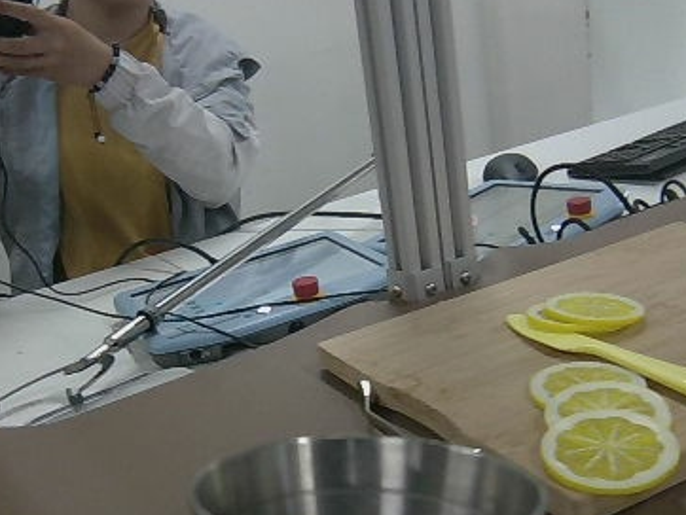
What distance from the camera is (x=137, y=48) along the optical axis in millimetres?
1362

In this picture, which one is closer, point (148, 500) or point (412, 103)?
point (148, 500)

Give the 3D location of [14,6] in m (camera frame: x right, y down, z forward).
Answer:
(-0.397, -0.303, 1.067)

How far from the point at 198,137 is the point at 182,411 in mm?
746

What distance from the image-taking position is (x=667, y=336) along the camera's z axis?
0.515 meters

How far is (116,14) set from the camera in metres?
1.333

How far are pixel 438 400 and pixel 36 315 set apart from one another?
2.526 feet

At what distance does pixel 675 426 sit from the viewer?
1.370 feet

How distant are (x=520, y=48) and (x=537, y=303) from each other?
2.203 m

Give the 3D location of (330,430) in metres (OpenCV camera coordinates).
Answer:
(-0.007, 0.098, 0.492)

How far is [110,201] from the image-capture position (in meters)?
1.342

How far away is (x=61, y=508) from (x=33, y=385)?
0.455 metres

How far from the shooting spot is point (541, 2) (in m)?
2.572

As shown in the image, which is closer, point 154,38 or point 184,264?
point 184,264

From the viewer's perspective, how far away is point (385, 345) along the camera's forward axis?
55.6 cm

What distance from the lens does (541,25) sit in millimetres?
2593

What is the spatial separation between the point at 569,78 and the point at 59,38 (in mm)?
1793

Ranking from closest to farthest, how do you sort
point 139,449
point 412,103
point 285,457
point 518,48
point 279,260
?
point 285,457
point 139,449
point 412,103
point 279,260
point 518,48

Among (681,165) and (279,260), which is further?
(681,165)

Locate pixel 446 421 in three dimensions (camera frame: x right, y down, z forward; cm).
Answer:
(5.3, 8.5, 45.6)

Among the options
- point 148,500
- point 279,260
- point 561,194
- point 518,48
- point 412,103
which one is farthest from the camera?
point 518,48

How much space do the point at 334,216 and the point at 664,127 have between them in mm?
661

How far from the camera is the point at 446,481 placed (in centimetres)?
13.8
